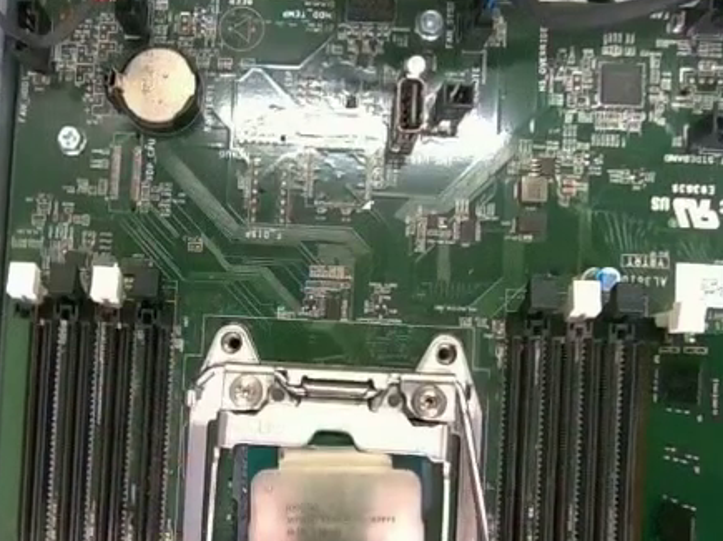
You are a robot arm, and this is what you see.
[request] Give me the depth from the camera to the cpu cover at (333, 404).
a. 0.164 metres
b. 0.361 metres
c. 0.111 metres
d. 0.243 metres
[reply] a
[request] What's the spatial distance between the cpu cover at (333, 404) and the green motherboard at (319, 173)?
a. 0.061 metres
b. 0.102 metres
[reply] a
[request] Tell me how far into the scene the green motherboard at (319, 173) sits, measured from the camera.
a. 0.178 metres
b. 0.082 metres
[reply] a
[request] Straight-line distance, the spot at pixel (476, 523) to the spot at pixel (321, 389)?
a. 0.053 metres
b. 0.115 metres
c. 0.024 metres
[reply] a
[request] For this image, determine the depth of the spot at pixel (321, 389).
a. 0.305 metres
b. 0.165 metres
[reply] b
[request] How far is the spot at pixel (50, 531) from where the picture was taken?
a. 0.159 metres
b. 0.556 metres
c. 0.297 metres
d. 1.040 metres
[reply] a
